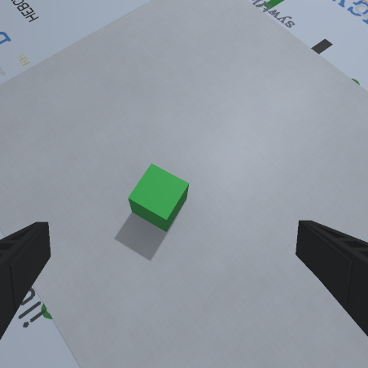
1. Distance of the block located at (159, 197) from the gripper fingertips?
approx. 8.0 centimeters
